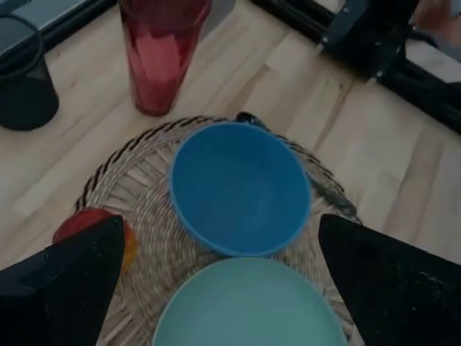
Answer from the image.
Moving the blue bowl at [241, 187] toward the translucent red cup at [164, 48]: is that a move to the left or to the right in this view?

left

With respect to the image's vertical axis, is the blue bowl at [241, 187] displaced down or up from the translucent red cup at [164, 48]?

down

